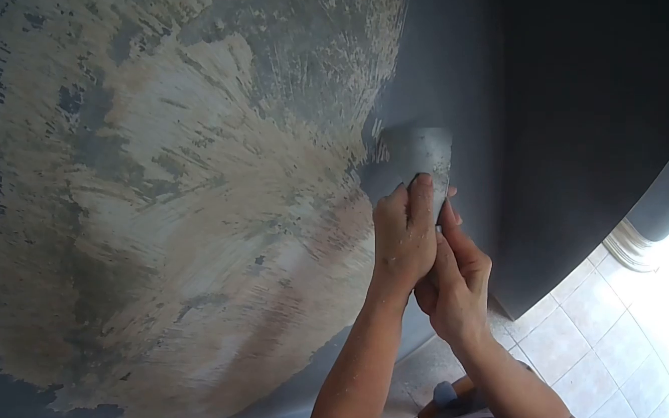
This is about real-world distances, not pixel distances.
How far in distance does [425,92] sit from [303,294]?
302 mm

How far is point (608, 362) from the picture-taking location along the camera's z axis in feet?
3.033

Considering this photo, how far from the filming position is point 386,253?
0.256m

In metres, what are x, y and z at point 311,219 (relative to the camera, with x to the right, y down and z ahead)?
(-0.023, 0.011, 0.315)

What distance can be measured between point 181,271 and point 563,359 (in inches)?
64.24

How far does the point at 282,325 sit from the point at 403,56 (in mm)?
393

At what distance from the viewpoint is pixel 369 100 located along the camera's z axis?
24.5cm

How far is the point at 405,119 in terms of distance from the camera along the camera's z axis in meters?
0.281

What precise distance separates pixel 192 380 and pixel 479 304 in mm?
465

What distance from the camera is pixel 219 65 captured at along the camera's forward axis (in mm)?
167

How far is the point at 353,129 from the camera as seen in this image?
0.855 feet

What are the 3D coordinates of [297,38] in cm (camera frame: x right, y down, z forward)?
(-2.7, -11.1, 17.9)

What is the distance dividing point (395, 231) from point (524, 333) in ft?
4.639

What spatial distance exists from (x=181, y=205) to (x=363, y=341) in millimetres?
197

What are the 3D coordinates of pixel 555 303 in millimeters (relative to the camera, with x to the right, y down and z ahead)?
(1096, 442, 1191)

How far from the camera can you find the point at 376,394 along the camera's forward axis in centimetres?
26.9

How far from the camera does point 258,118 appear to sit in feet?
0.682

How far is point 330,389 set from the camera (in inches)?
10.93
